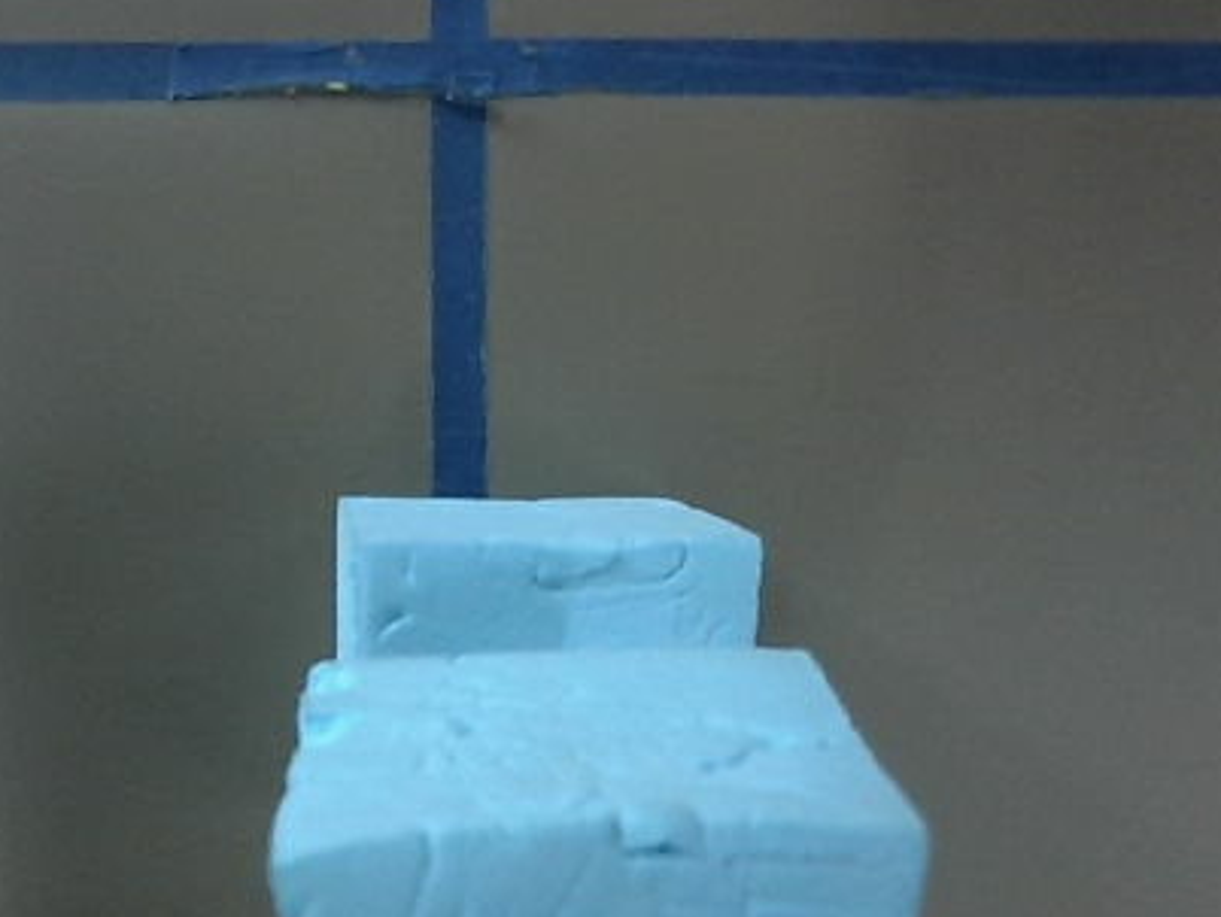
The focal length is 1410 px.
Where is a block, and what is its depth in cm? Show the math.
Pixel: (441, 578)
Opposite edges: (338, 578), (757, 578)
Apparent size = 757 - 338 = 419 px
Physical size: about 6.0 cm
Depth = focal length * physical size / apparent size = 1410 * 6.0 / 419 = 20.2 cm
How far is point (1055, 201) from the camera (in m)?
0.260
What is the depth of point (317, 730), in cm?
14.1
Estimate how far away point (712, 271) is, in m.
0.256
